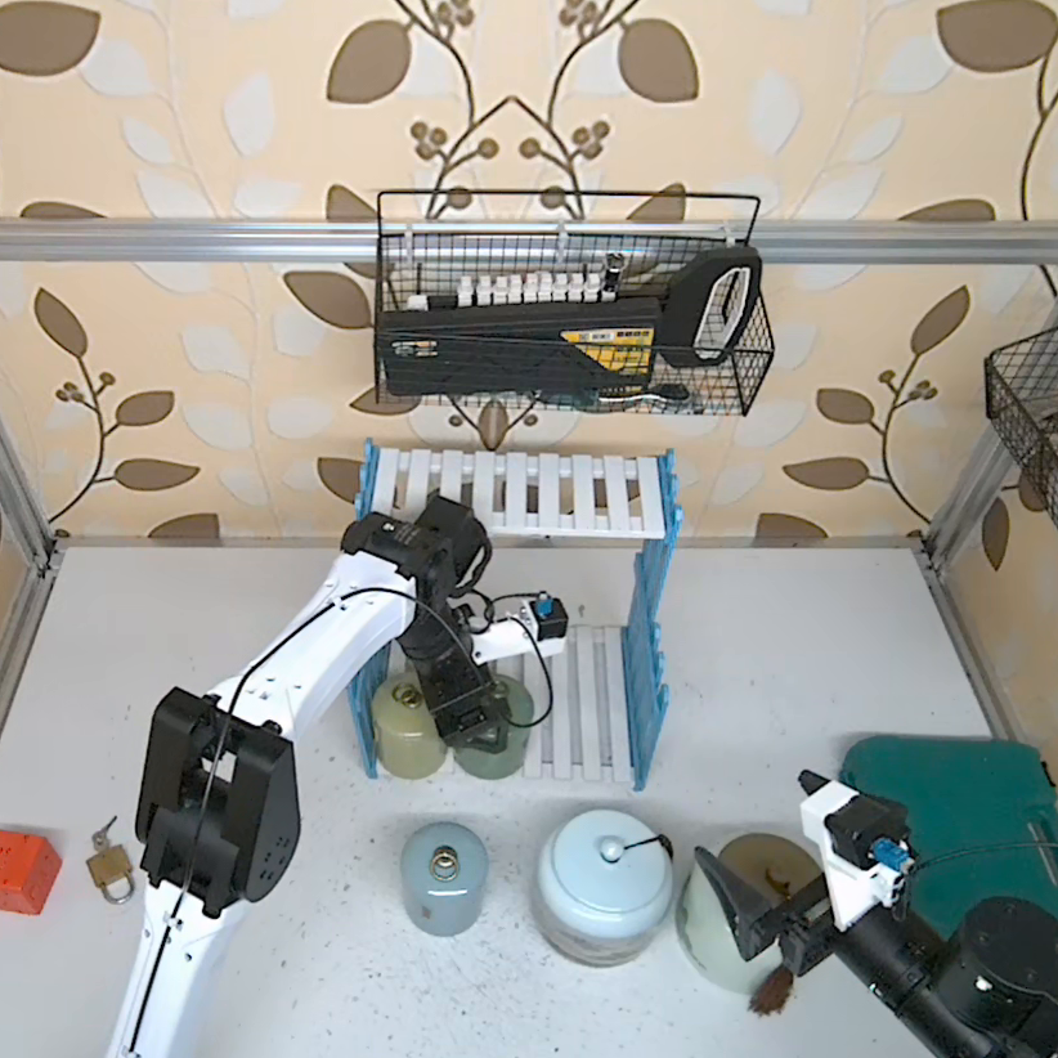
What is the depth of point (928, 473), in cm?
117.9
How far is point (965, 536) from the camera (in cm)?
122.1
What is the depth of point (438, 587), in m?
0.74
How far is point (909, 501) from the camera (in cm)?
122.1
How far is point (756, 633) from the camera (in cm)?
120.2
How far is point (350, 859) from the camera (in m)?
0.96
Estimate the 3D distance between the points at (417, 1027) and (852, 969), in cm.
39.9
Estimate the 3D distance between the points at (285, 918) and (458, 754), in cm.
23.8
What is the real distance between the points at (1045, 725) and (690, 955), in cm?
53.4
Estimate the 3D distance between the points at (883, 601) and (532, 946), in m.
0.65
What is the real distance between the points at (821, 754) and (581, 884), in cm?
37.3
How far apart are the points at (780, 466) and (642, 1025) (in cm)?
69.1
